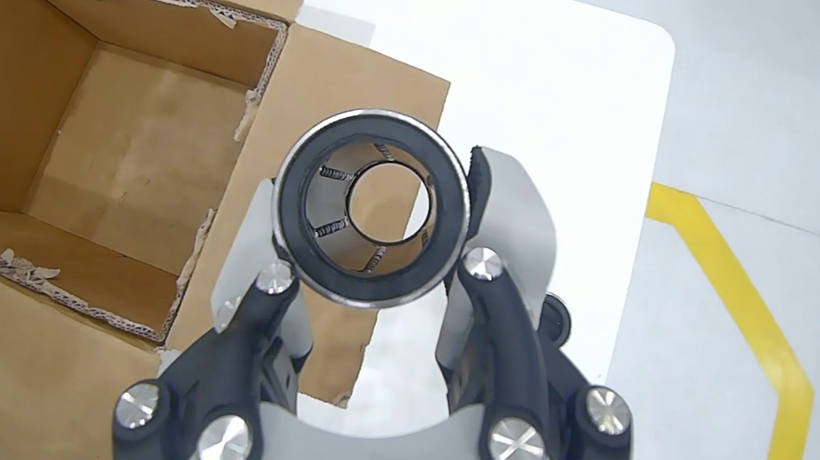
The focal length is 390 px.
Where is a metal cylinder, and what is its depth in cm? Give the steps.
Position in the image: (356, 266)
Opposite edges: (371, 110), (371, 308)
Span in the image = 308 − 110 = 198 px
Physical span ≈ 4.9 cm
Distance = focal length × physical span ÷ span in the image = 390 × 4.9 ÷ 198 = 9.7 cm
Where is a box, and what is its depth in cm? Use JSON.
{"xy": [97, 79], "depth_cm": 44.0}
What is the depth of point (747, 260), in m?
0.905
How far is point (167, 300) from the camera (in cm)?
31.8
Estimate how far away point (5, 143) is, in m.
0.379
